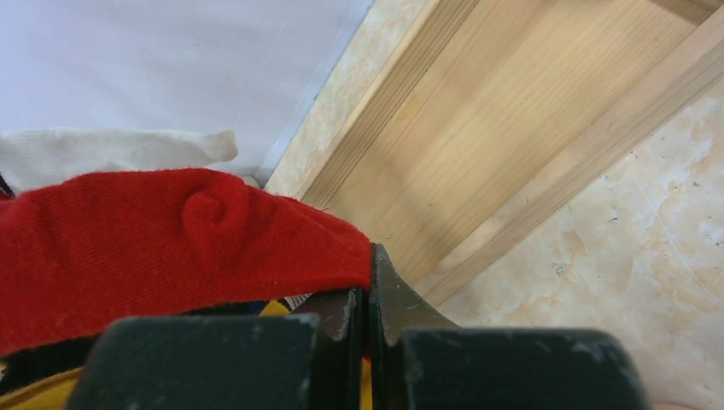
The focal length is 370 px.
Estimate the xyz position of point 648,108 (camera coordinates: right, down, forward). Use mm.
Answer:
(182, -63, 236)

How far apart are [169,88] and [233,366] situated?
61.5 centimetres

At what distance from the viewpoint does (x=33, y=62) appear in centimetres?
45.7

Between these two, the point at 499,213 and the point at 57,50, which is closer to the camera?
the point at 499,213

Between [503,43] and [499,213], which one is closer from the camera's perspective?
[499,213]

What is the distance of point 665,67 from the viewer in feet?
0.738

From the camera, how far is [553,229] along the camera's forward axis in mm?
314

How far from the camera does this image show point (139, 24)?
468mm

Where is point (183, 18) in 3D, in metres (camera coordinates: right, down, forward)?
(-0.243, -0.246, 0.481)

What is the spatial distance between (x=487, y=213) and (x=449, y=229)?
1.79 inches

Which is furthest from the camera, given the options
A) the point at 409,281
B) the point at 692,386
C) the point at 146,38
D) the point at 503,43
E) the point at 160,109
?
the point at 160,109

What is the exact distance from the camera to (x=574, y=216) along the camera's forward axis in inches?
11.94

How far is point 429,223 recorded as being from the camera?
0.408 meters

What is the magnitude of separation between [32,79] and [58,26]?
0.279 feet

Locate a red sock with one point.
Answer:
(171, 248)

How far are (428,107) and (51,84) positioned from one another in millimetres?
493

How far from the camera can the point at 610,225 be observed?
0.283 metres

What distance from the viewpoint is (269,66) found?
0.570m
